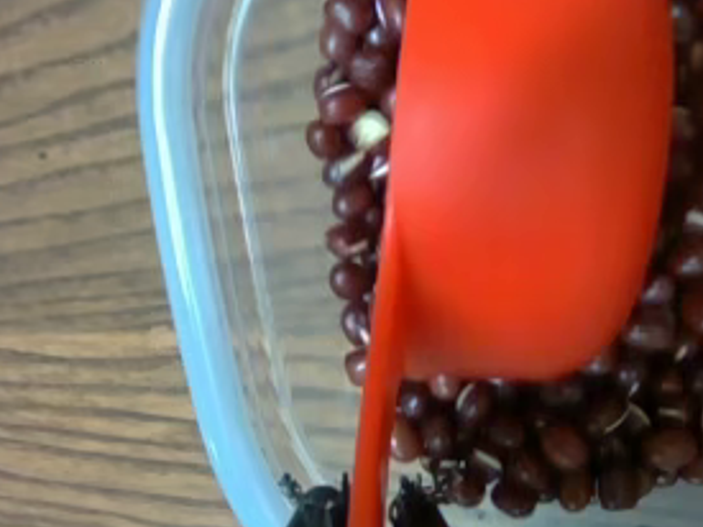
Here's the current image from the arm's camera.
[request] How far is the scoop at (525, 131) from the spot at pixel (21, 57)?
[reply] About 15.0 cm.
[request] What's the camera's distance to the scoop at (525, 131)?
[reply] About 9.7 cm.
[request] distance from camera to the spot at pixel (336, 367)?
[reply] About 18.8 cm.
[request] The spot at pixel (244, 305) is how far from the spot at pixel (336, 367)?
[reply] About 2.6 cm.
